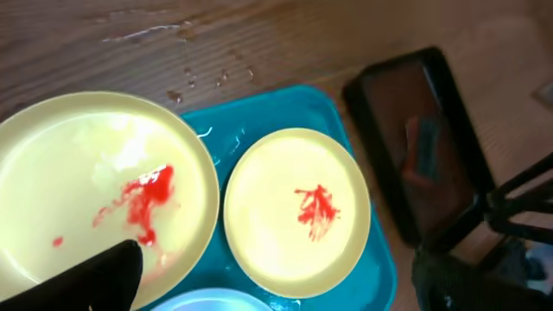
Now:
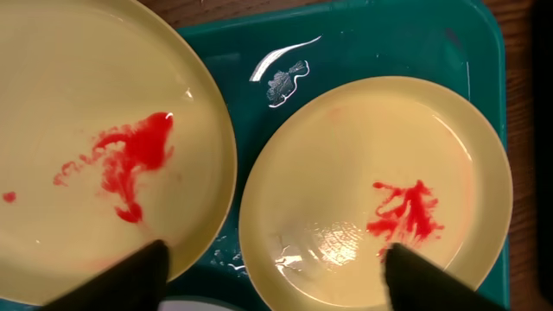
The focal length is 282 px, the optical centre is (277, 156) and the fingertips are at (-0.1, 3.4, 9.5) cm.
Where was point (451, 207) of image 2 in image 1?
[340, 197]
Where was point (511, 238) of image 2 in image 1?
[377, 211]
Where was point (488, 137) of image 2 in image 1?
[344, 153]
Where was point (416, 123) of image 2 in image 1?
[307, 152]
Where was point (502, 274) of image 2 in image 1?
[378, 233]
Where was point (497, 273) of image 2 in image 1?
[375, 234]
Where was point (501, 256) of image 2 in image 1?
[373, 223]
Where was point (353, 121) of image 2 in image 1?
[275, 156]
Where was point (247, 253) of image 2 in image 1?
[234, 251]
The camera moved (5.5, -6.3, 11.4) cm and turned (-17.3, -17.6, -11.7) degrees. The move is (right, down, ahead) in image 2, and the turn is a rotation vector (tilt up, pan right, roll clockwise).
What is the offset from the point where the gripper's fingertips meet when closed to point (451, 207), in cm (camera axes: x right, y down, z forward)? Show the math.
In image 1: (340, 197)
Lens distortion: small
Corrected for the turn = (340, 197) rotated by (17.3, 17.6, 11.7) degrees = (438, 134)
Parallax in y = 134 − 207 = -73 px
Pixels from centre = 134 − 156 = -22 px
Depth = (focal length × move down − pixels from centre × move ahead) / parallax = (282 × (-6.3) − (-22) × 11.4) / (-73) = (-1776.6 − (-250.8)) / (-73) = -1525.8 / (-73) = 20.9 cm
Right of the camera = (x − centre x) × depth / focal length = (451 − 277) × 20.9 / 282 = 12.9 cm
Down from the camera = (y − centre y) × depth / focal length = (207 − 156) × 20.9 / 282 = 3.8 cm
Offset = (right, down, depth) − fingertips = (12.9, 3.8, 20.9) − (-0.1, 3.4, 9.5) = (13.0, 0.4, 11.4) cm
Between the fingers? no
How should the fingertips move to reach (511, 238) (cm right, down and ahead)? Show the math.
In image 1: (377, 211)
Lens distortion: small
Corrected for the turn = (377, 211) rotated by (17.3, 17.6, 11.7) degrees = (479, 159)
Parallax in y = 159 − 238 = -79 px
Pixels from centre = 159 − 156 = 3 px
Depth = (focal length × move down − pixels from centre × move ahead) / parallax = (282 × (-6.3) − 3 × 11.4) / (-79) = (-1776.6 − 34.2) / (-79) = -1810.8 / (-79) = 22.9 cm
Right of the camera ≈ 19.3 cm
Down from the camera ≈ 6.7 cm
Offset = (right, down, depth) − fingertips = (19.3, 6.7, 22.9) − (-0.1, 3.4, 9.5) = (19.4, 3.3, 13.4) cm
Between the fingers? no
